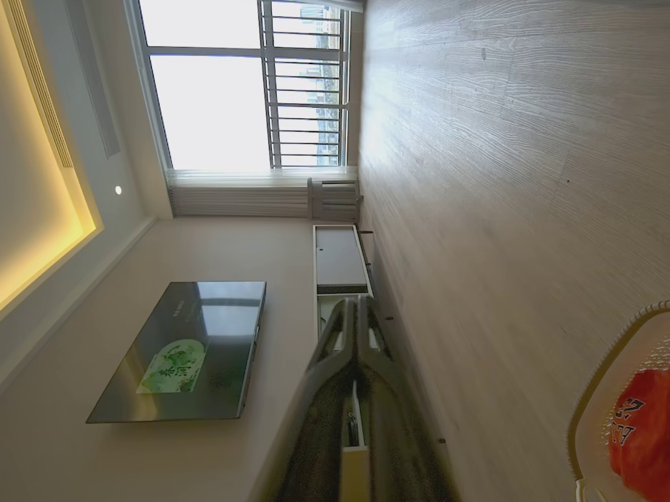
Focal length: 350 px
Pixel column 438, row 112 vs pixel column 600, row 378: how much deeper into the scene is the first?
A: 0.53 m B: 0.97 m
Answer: B
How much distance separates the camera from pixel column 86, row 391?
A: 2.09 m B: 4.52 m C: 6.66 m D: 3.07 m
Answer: A
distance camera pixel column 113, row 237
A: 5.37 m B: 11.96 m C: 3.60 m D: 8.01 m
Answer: C
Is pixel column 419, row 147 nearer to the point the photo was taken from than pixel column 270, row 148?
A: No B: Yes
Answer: B
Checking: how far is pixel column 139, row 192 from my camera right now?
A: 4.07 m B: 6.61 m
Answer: A
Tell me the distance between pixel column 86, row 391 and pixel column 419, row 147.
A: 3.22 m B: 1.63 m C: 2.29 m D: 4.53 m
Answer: C
